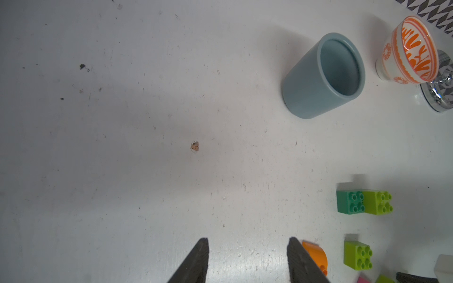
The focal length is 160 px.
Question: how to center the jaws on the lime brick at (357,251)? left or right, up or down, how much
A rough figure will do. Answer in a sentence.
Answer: Relative to where the gripper currently aims, the lime brick at (357,251) lies 175 mm right and 142 mm down.

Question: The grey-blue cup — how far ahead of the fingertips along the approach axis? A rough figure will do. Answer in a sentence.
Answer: Moving straight along its axis, the tool tip reaches the level of the grey-blue cup after 125 mm.

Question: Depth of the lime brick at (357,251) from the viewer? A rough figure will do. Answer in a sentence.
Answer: From the viewpoint of this photo, the lime brick at (357,251) is 237 mm away.

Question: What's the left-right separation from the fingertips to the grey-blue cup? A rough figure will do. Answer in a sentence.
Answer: Compared with the fingertips, the grey-blue cup sits off to the side by 92 mm right.

